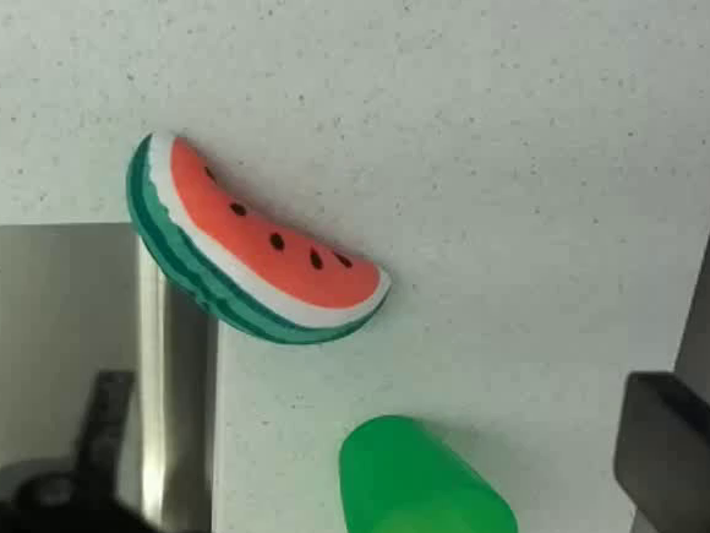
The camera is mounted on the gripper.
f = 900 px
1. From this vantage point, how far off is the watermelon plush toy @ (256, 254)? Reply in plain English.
The distance from the camera to the watermelon plush toy @ (256, 254) is 0.372 m.
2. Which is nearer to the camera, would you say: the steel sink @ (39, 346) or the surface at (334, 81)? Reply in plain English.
For the steel sink @ (39, 346) versus the surface at (334, 81), closer to the camera is the surface at (334, 81).
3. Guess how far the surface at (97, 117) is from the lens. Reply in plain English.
From the lens, the surface at (97, 117) is about 0.379 m away.
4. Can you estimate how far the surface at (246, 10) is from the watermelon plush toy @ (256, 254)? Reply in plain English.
From the watermelon plush toy @ (256, 254) to the surface at (246, 10) it is 0.104 m.
